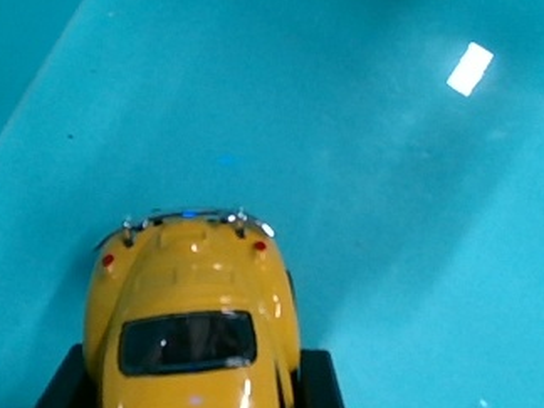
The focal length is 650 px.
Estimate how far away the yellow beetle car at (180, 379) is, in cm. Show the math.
Real span ≈ 3.9 cm
Endpoints: (95, 381), (291, 378)
Span in the image = √((291 - 95)² + (381 - 378)²) = 196 px
Distance from the camera = focal length × real span / span in the image = 650 × 3.9 / 196 = 12.9 cm
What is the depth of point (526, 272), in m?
0.18
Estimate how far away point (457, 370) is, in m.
0.18
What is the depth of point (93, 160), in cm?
17.6
